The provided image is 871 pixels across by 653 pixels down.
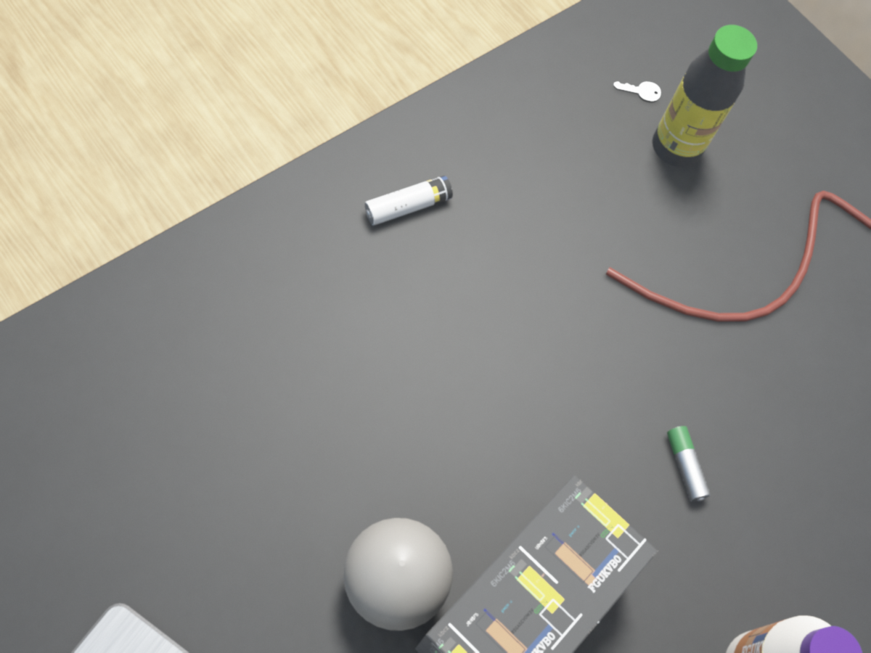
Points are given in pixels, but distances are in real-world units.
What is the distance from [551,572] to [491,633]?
50 millimetres

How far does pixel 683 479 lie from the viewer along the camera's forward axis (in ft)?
2.205

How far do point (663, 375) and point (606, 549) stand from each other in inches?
6.91

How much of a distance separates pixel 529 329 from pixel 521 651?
24.4 cm

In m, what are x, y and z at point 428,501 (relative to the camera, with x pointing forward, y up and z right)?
(0.654, -0.117, -0.005)

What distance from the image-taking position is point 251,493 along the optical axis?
0.645 meters

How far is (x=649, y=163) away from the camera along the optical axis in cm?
78.4

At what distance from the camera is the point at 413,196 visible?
729 millimetres

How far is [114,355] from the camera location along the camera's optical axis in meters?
0.674

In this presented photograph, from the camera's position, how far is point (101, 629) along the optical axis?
1.937 ft

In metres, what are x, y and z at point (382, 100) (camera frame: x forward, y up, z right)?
(1.585, 0.365, -0.086)

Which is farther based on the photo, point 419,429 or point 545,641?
point 419,429

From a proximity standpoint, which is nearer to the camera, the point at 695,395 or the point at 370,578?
the point at 370,578

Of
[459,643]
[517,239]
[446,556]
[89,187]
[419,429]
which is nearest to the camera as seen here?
[459,643]

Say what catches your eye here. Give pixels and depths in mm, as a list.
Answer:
- box (547,581): 566 mm

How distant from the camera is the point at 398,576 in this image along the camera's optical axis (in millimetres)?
568

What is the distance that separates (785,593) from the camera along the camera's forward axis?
65.4 cm

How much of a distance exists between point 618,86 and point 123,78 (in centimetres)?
100.1
